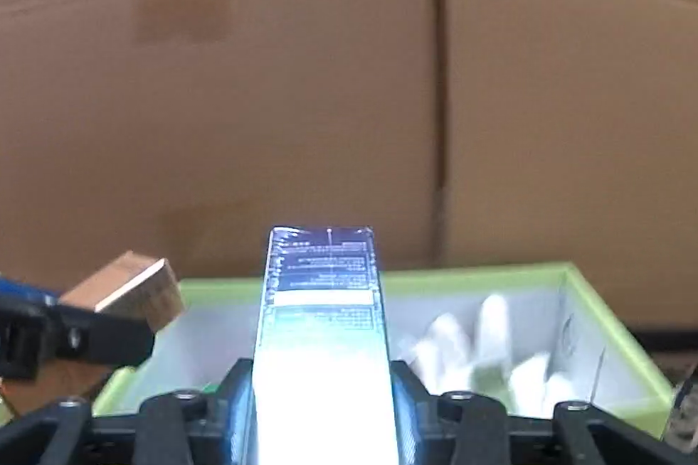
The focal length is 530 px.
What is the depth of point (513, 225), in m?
0.349
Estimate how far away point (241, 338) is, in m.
0.365
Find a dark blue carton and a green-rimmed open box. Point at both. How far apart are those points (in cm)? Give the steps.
Dark blue carton: at (325, 323), depth ≈ 14.2 cm
Green-rimmed open box: at (613, 323), depth ≈ 26.8 cm
Difference in the image plane ≈ 16.7 cm
Depth difference = 26.8 − 14.2 = 12.6 cm
Distance = √(difference in the image plane² + depth difference²) = √(16.7² + 12.6²) = 20.9 cm
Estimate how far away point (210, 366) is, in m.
0.371
